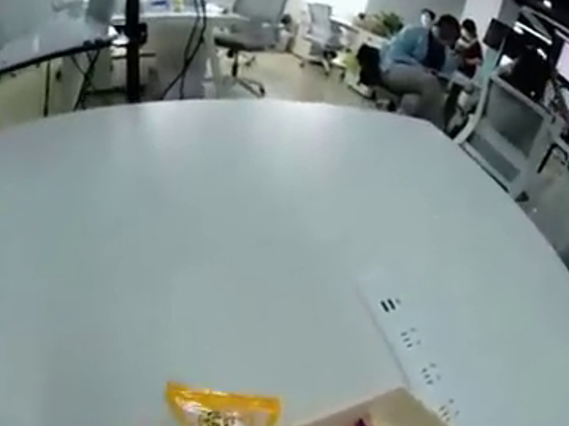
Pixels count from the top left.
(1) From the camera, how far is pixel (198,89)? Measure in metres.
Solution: 2.273 metres
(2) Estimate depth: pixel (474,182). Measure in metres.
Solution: 0.671 metres
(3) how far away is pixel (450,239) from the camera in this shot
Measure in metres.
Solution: 0.461 metres
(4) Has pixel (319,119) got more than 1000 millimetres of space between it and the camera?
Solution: No
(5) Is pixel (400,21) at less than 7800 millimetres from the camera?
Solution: Yes
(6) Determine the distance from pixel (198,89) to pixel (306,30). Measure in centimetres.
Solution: 241.3 centimetres
